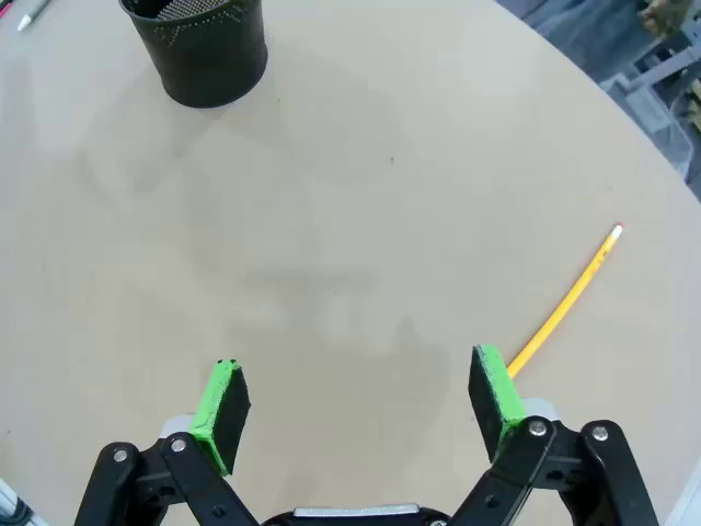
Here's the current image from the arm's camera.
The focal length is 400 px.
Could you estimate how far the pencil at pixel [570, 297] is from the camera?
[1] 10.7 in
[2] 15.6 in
[1]
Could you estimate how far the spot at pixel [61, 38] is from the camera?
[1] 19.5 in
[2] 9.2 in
[2]
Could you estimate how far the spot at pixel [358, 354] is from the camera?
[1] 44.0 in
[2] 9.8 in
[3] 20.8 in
[2]
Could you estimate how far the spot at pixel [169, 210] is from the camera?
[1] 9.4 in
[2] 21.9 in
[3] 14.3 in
[1]
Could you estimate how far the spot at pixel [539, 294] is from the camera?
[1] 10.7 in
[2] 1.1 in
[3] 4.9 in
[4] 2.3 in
[1]
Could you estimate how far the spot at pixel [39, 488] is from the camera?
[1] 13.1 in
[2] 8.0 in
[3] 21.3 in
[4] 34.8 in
[2]
